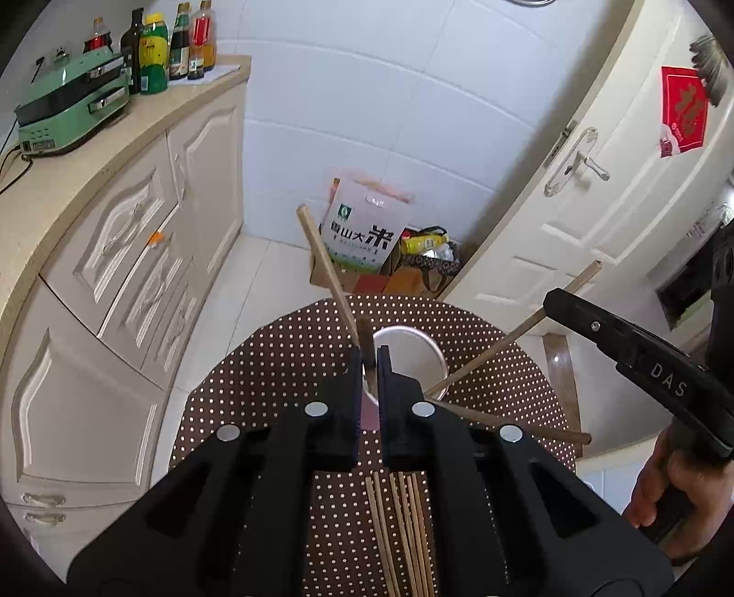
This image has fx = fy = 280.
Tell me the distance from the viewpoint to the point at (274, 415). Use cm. 25.8 centimetres
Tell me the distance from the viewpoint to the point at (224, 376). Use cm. 26.6 centimetres
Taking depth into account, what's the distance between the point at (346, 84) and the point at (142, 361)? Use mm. 949 millimetres
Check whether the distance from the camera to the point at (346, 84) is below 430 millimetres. no
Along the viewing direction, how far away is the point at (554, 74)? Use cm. 52.7 centimetres
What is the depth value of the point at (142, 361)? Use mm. 533 millimetres
